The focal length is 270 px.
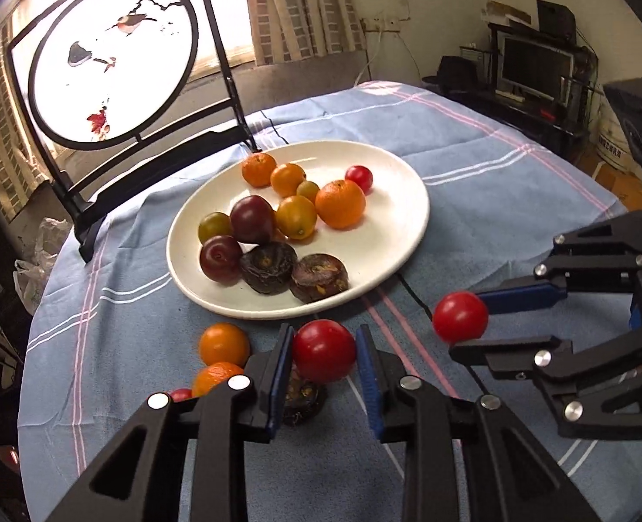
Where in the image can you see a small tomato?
[180,394]

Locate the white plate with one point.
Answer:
[397, 250]

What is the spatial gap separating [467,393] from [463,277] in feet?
0.298

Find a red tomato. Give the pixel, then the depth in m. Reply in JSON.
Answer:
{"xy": [324, 350], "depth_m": 0.107}

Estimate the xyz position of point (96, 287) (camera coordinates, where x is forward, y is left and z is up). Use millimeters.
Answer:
(259, 294, -33)

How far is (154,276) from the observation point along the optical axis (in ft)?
0.835

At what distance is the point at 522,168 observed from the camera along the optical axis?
278 mm

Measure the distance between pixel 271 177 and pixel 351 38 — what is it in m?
0.877

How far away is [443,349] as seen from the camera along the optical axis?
159 millimetres

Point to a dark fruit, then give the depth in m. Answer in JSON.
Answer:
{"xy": [301, 399], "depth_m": 0.137}

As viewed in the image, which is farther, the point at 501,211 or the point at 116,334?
the point at 501,211

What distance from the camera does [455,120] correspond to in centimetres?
39.5

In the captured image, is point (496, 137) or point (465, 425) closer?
point (465, 425)

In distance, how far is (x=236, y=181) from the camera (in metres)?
0.315

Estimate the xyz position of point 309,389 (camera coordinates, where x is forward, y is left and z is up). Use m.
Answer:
(0.141, 0.007, -0.073)

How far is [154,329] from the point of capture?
8.09 inches

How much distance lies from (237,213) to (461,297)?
16.7cm

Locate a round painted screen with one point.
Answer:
(110, 63)

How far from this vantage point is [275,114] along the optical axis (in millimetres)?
552

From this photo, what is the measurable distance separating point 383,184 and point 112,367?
1.075 feet

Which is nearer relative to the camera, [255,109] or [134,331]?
[134,331]

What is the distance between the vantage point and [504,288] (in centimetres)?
11.3
